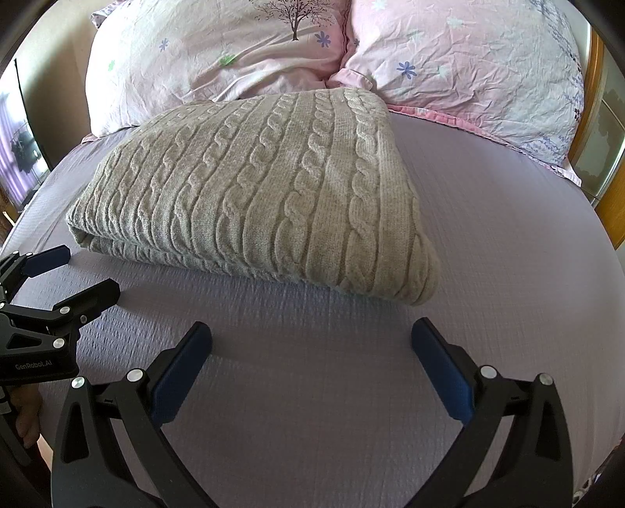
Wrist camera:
What is the depth value of the point at x=430, y=274? Answer: ~9.1 centimetres
depth of the point at x=166, y=240 Answer: ~9.8 centimetres
Estimate the camera's range to the point at x=411, y=404. Answer: ~8.6 centimetres
The point at x=349, y=432 vs the point at x=194, y=151, which is nearer the lens? Answer: the point at x=349, y=432
please estimate depth for the point at x=171, y=156 Answer: ~11.3 centimetres
Any idea how far the point at x=430, y=274 is from the point at x=331, y=244? Answer: ~4.3 centimetres
Depth estimate for the point at x=331, y=244, please. Answer: ~8.8 centimetres
